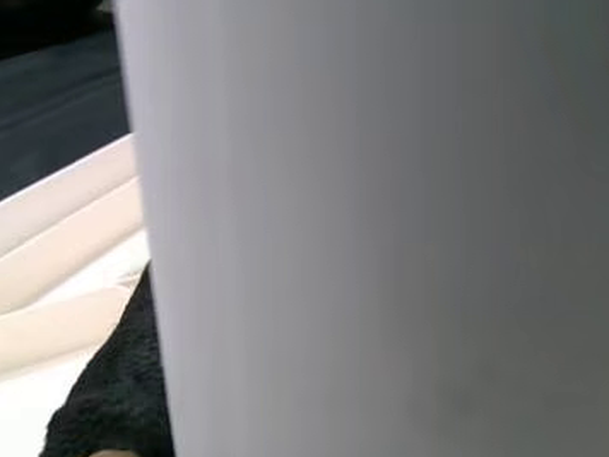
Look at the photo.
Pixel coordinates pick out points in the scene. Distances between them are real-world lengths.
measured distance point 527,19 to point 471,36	0.004 meters
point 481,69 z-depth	0.045 meters
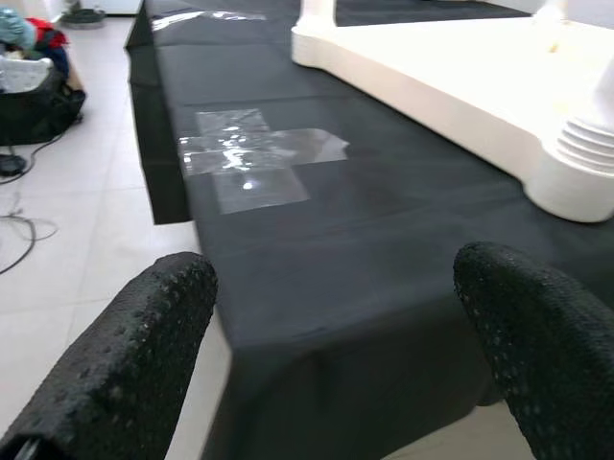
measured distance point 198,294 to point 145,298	0.019 meters
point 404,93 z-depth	0.359 meters
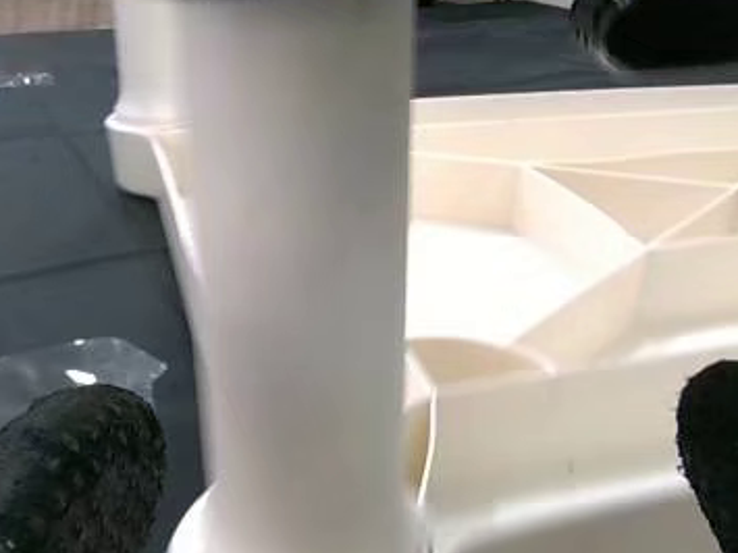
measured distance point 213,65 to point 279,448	0.068 meters
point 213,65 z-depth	0.126 meters
